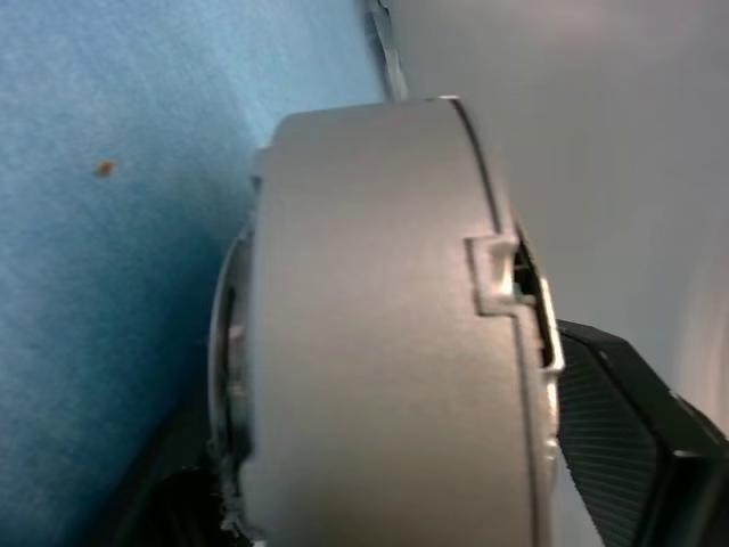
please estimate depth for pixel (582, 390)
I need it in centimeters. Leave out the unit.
7.9
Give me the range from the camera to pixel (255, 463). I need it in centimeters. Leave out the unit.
5.7
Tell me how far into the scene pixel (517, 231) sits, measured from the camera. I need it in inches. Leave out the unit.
2.6
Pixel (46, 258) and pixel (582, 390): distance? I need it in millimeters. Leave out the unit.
92
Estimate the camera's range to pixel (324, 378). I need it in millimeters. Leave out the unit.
55
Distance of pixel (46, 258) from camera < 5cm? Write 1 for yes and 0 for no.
0
